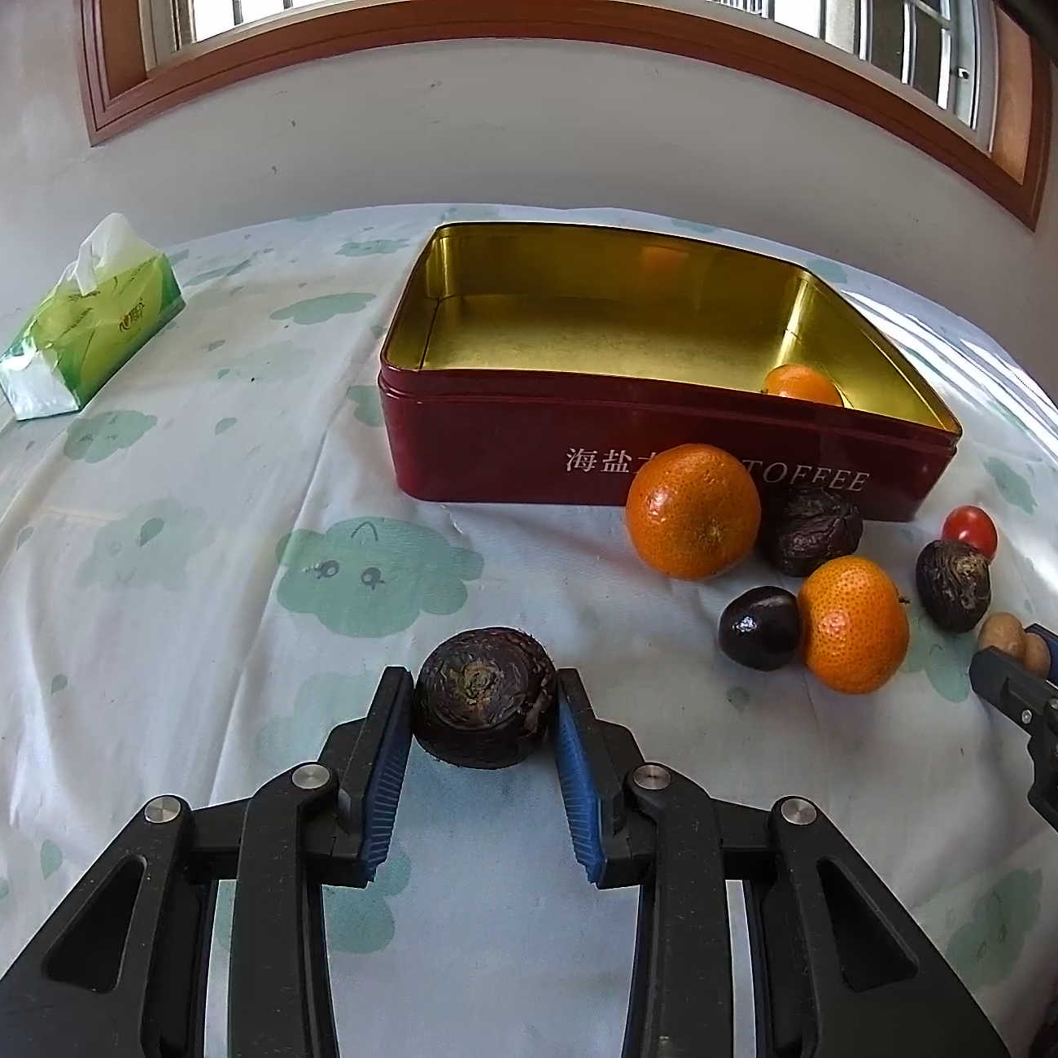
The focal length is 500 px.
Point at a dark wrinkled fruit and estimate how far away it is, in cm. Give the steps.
Pixel: (487, 688)
Opposite edges: (413, 697), (555, 697)
Size in pixels = 555 − 413 = 142 px
Actual size ≈ 3.2 cm
Distance from the camera = focal length × actual size / size in pixels = 500 × 3.2 / 142 = 11.3 cm
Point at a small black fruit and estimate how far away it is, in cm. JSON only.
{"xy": [762, 622], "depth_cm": 11.7}
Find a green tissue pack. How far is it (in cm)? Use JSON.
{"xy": [116, 295], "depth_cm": 24.3}
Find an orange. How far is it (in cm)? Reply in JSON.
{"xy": [690, 504], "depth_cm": 12.7}
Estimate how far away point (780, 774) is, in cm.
10.9
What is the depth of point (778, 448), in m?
0.14
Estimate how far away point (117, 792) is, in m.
0.11
